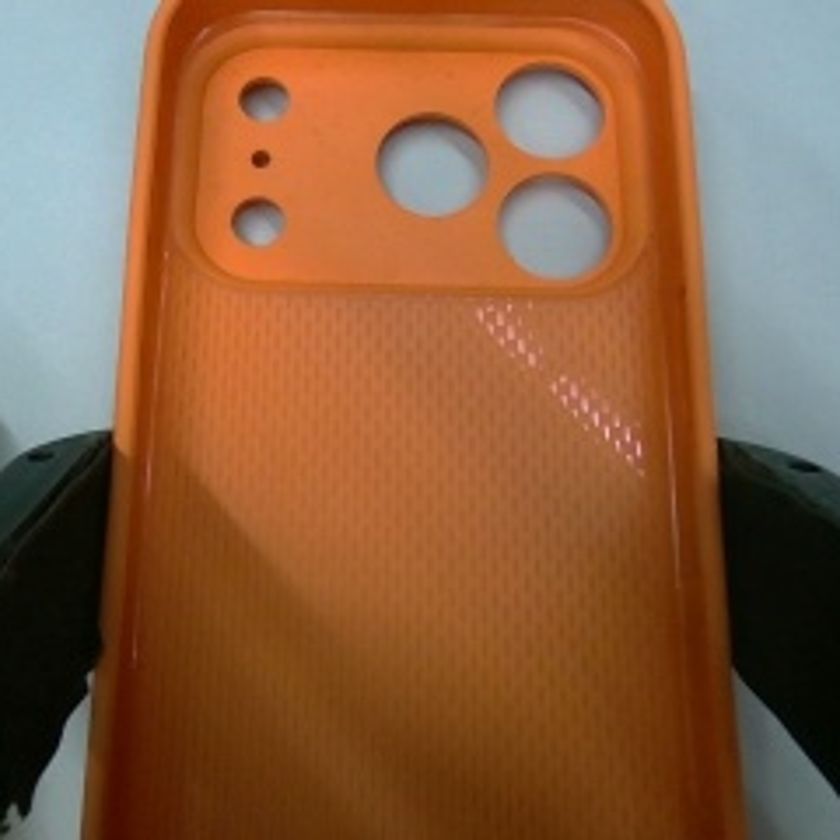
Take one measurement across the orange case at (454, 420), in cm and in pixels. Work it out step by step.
Actual size ≈ 6.7 cm
Edge pixels: (117, 420), (712, 420)
Size in pixels = 712 - 117 = 595 px
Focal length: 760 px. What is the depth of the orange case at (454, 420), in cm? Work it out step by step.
Distance = focal length * actual size / size in pixels = 760 * 6.7 / 595 = 8.6 cm
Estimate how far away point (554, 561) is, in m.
0.088
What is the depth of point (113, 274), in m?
0.114
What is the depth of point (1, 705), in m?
0.063
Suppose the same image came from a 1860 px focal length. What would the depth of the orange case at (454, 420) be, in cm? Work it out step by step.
Distance = focal length * actual size / size in pixels = 1860 * 6.7 / 595 = 20.9 cm
